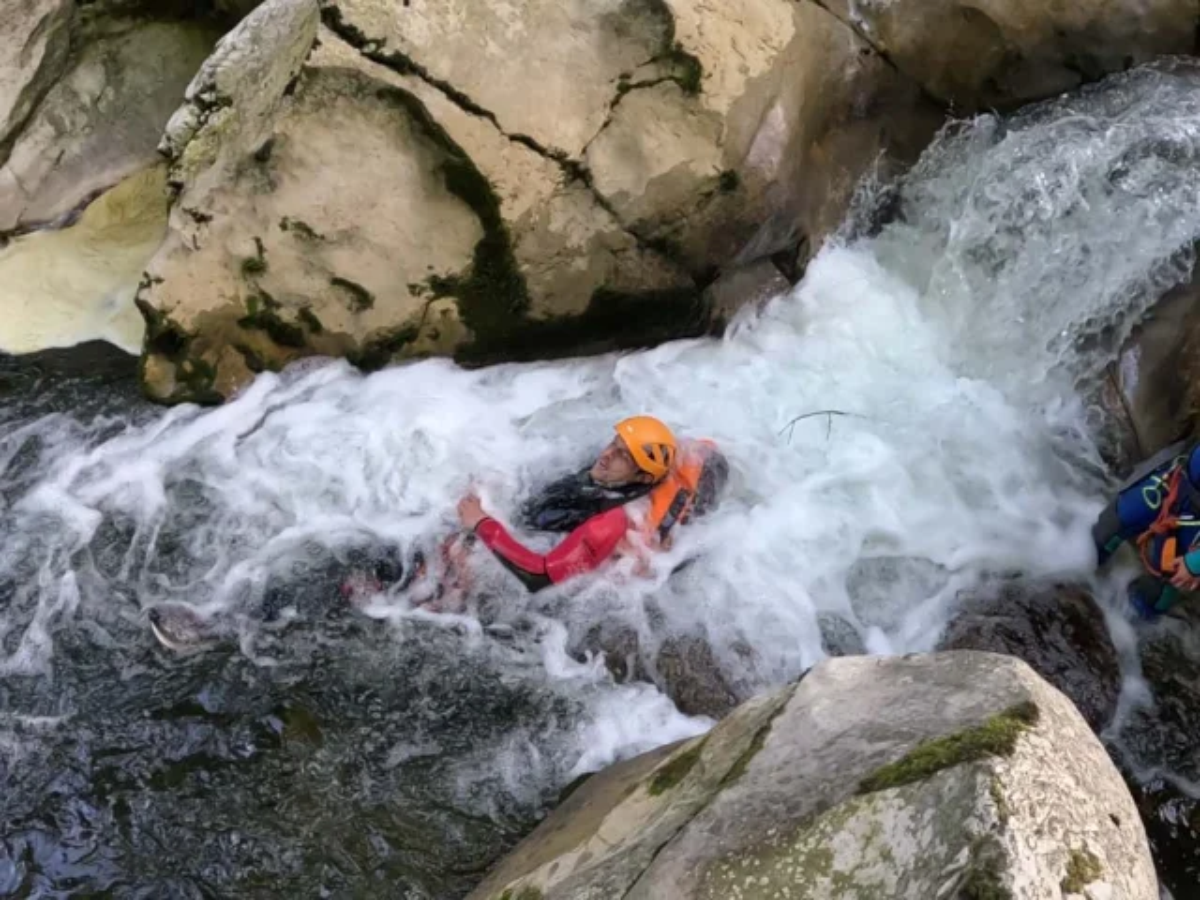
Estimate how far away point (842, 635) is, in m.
5.000
